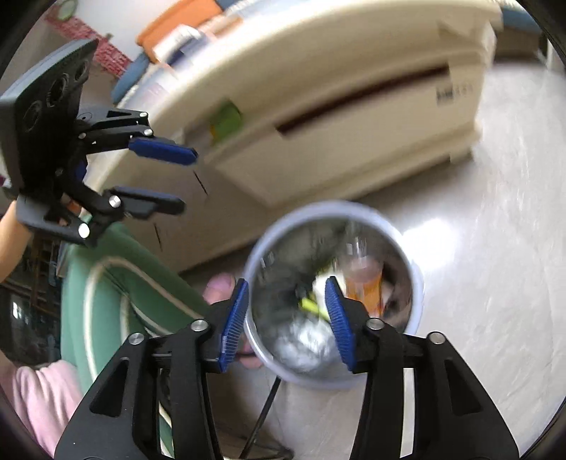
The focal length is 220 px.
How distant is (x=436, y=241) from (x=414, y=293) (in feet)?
0.96

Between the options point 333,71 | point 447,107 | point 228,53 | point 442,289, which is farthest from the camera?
point 442,289

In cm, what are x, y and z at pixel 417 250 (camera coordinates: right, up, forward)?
(29.5, -4.3, 42.1)

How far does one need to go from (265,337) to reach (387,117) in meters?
0.40

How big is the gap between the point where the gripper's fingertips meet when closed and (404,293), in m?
0.18

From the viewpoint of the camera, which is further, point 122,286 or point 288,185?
point 288,185

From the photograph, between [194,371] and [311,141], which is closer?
[194,371]

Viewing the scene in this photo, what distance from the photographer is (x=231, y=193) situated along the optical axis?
1.796 feet

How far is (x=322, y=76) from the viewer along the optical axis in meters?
0.24

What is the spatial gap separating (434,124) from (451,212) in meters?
0.21

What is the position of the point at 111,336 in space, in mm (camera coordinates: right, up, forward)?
(-196, -119, 165)

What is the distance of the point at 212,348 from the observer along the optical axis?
0.228ft

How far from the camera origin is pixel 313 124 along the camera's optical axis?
11.97 inches

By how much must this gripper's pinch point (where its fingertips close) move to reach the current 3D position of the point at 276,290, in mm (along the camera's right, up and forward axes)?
(-16, -63, 226)

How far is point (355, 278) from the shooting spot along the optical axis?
0.30 meters

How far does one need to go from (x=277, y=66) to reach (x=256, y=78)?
27 millimetres

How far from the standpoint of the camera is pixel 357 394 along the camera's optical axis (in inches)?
14.53

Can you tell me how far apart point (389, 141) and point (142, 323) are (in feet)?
1.66

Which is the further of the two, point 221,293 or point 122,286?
point 221,293

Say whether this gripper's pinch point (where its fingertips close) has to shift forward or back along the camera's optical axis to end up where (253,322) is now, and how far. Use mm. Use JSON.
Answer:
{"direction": "forward", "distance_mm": 154}

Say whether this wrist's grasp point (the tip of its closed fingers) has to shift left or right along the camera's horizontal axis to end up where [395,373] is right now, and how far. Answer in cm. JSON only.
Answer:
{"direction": "right", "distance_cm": 3.3}

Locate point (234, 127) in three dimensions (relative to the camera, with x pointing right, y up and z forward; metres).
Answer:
(-0.074, 0.152, 0.286)

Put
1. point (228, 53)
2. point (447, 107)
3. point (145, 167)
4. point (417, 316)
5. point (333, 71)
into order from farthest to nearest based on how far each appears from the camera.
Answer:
point (447, 107), point (145, 167), point (333, 71), point (417, 316), point (228, 53)

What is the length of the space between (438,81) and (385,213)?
327mm

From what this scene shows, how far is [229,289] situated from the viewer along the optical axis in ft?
1.92

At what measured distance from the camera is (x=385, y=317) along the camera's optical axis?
290 millimetres

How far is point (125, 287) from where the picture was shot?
20.9 centimetres
